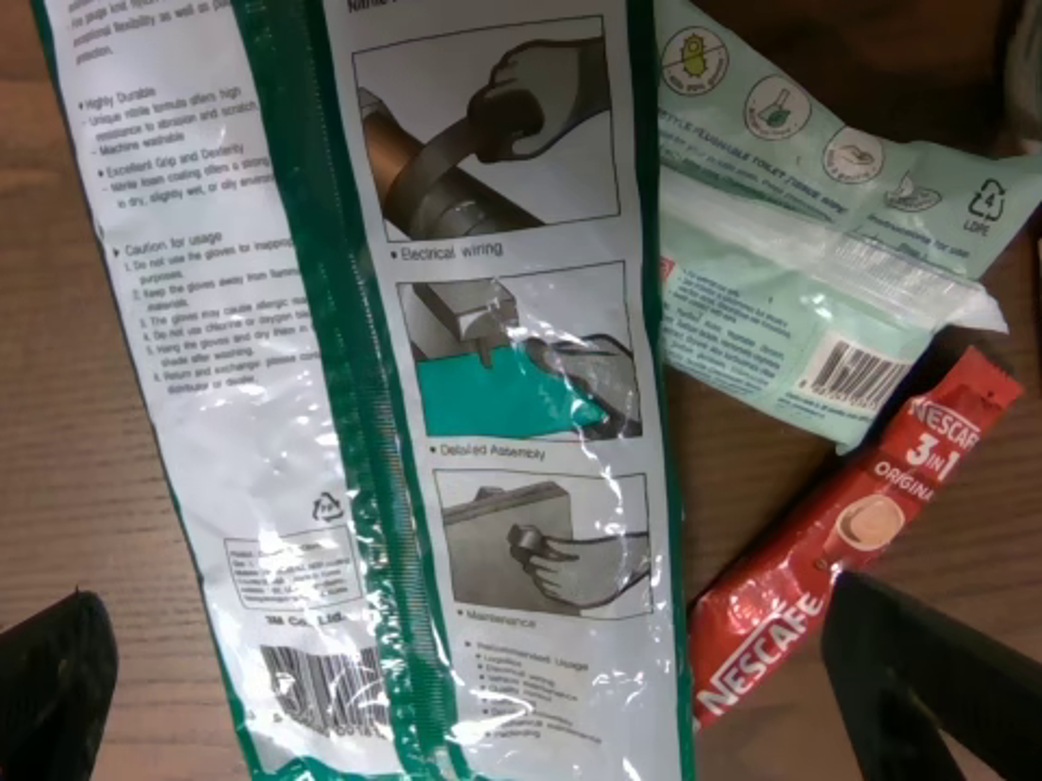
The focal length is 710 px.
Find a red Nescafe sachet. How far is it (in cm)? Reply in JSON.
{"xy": [852, 552], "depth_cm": 19.1}
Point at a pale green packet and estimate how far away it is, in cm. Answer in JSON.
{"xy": [832, 259], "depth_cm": 15.6}
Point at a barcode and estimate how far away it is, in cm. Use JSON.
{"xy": [326, 693], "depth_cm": 20.2}
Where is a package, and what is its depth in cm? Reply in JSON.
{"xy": [396, 372], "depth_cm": 16.6}
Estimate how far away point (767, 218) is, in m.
0.153
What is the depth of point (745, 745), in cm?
22.5
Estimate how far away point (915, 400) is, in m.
0.177
